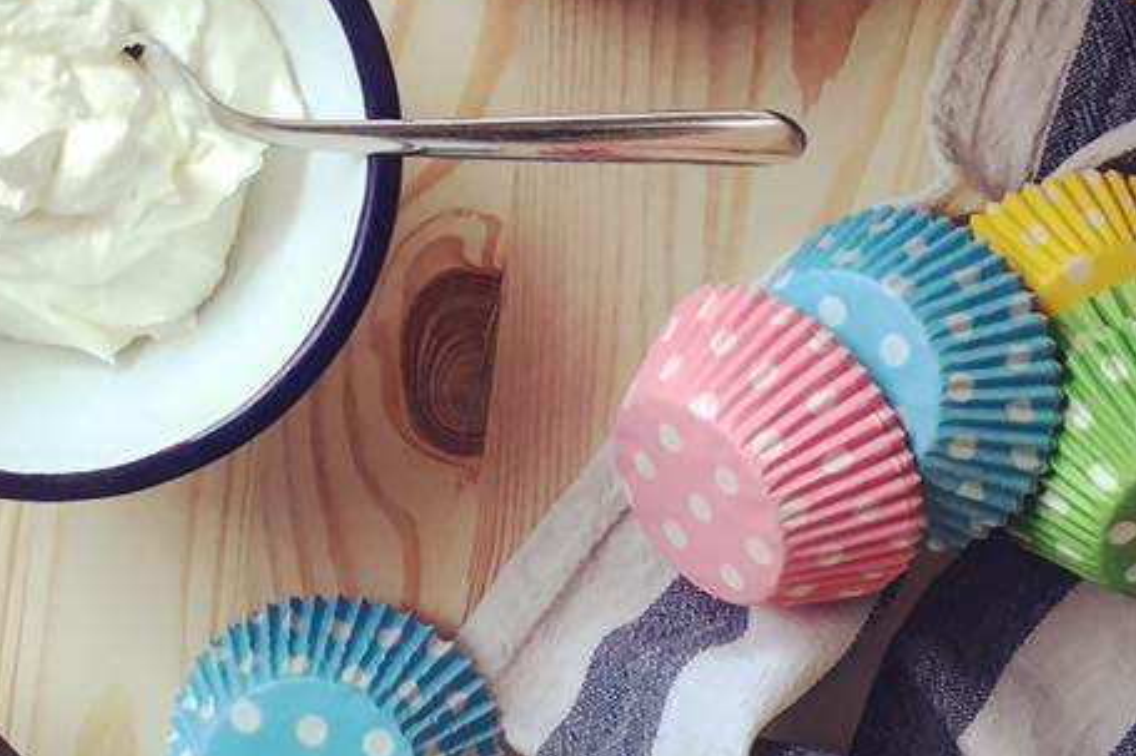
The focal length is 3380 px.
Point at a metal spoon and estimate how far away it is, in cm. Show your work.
Location: (510, 130)
Endpoints: (126, 56), (805, 145)
Span in the image = √((805 − 126)² + (145 − 56)²) = 685 px
Physical span ≈ 12.5 cm
Depth = focal length × physical span / span in the image = 3380 × 12.5 / 685 = 61.7 cm
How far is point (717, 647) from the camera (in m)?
0.692
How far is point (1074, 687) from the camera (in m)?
0.696
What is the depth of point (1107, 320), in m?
0.665
